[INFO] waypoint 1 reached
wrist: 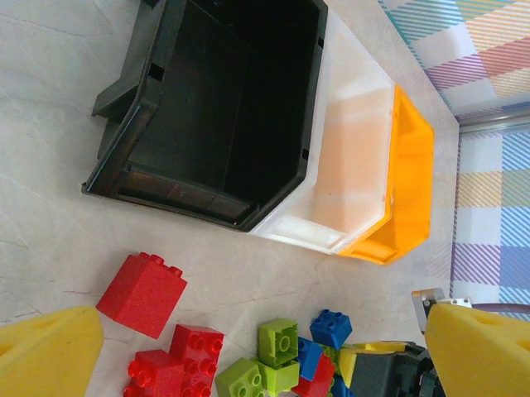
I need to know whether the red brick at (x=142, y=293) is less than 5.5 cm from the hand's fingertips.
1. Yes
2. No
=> 2.
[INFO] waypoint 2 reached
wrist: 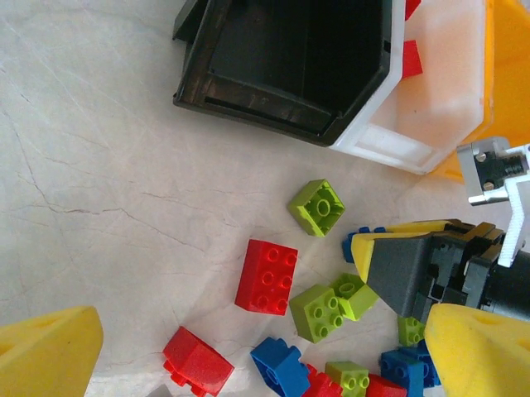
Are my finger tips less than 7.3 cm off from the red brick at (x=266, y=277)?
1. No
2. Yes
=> 1.
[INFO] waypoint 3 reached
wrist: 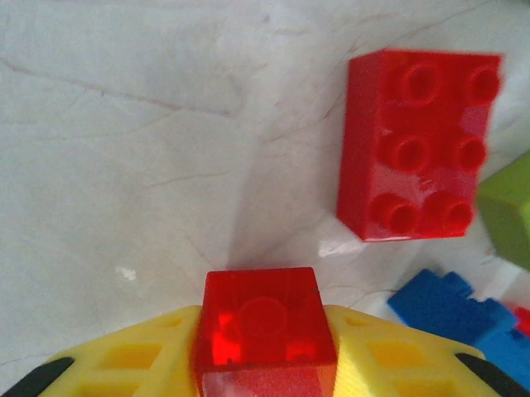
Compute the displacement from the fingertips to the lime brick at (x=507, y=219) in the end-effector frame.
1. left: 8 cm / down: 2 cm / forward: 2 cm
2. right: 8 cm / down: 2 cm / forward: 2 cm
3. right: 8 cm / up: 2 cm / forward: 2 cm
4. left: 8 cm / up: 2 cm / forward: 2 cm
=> 3.
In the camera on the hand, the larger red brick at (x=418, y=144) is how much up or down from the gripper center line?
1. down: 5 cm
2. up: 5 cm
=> 2.
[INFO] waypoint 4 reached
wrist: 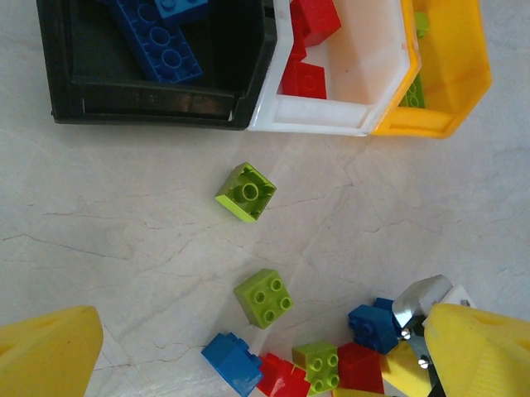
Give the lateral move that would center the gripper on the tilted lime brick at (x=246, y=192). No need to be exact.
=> Left: 1 cm.
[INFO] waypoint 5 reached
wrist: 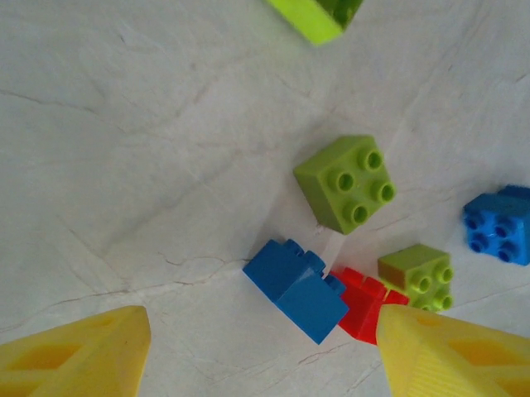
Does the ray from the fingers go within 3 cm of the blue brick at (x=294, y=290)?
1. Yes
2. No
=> 1.
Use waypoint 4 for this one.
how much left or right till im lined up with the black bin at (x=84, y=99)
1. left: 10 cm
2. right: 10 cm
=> 1.
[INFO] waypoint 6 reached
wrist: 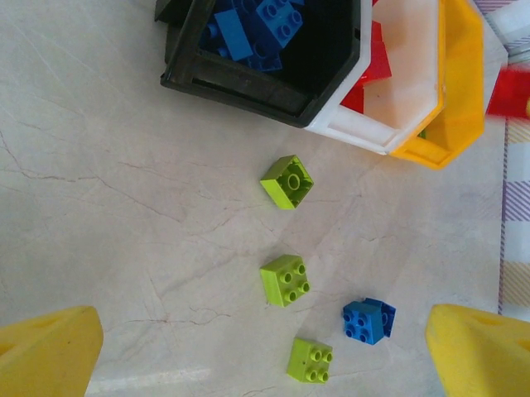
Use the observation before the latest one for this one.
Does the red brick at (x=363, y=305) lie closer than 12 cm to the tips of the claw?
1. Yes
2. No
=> 1.
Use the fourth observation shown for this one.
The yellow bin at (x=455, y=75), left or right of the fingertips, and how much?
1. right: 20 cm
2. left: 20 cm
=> 1.
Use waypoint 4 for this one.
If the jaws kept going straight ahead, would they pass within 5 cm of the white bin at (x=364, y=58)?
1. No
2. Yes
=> 1.
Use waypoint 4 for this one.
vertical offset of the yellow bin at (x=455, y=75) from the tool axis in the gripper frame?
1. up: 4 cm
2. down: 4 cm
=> 1.
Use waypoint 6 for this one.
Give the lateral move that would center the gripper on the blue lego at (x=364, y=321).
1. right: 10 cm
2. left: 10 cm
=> 1.
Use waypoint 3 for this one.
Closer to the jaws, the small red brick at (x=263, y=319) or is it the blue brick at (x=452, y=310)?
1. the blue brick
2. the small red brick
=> 2.
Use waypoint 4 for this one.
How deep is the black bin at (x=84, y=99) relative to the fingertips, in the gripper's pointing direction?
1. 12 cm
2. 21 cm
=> 1.
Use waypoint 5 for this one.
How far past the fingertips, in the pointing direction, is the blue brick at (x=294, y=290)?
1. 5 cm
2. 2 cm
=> 2.
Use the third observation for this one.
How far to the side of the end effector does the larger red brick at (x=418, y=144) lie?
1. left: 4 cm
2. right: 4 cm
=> 2.
